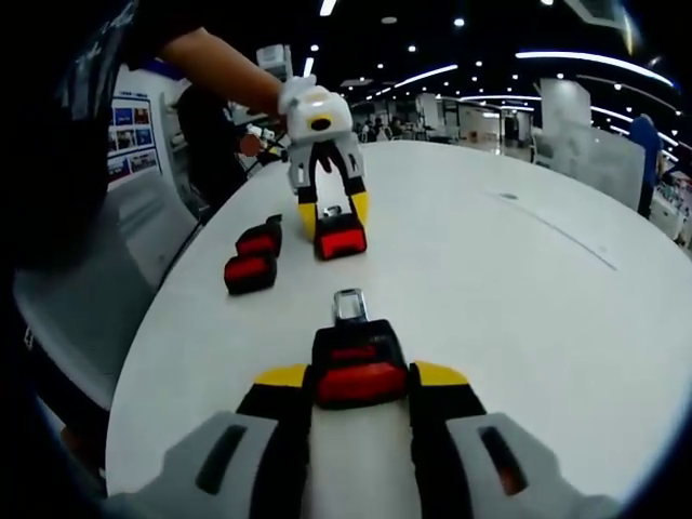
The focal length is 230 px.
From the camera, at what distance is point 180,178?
5.709 ft

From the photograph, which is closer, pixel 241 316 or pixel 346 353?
pixel 346 353

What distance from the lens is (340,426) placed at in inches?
3.90

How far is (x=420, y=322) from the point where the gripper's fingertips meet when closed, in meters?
0.055

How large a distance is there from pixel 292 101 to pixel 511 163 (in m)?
0.838

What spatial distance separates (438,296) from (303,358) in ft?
0.369

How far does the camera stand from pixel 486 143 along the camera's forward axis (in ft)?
15.296

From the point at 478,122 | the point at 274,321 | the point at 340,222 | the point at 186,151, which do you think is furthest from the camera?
the point at 478,122

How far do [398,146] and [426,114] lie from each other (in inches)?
210.47

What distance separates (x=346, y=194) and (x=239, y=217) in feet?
0.898

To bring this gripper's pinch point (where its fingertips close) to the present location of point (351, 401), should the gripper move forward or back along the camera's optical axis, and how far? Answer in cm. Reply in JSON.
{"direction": "back", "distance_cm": 2.6}

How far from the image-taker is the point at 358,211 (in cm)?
26.4

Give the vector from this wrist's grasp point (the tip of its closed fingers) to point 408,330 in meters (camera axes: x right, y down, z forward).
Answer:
(0.033, -0.016, 0.025)

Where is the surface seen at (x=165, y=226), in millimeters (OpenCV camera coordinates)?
(-363, -74, 325)

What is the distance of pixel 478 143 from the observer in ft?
15.560

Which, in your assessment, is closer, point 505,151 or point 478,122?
point 505,151

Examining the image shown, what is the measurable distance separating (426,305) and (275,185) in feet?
2.089

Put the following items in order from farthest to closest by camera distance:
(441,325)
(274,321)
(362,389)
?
(274,321)
(441,325)
(362,389)

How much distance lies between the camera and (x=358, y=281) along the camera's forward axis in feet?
0.664

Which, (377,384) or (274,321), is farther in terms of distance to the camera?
(274,321)

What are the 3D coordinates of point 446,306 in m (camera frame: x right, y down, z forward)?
(0.070, 0.032, 0.162)

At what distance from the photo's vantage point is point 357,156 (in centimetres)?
26.2

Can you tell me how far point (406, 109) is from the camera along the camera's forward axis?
505.4 centimetres

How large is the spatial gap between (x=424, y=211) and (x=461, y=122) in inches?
251.26

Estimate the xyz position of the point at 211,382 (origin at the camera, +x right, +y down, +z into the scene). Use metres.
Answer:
(-0.102, 0.084, 0.124)

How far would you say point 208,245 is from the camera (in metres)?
0.329

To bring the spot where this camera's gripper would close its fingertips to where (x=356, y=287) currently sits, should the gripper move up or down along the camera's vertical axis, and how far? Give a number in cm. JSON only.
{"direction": "up", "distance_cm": 4.3}
